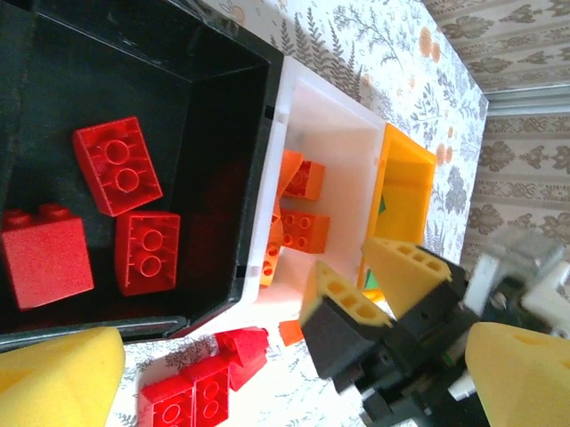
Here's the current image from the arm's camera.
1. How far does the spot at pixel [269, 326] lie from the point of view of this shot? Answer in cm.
about 33.0 centimetres
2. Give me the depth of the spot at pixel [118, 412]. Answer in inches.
about 9.2 inches
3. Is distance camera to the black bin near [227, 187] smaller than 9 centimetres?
no
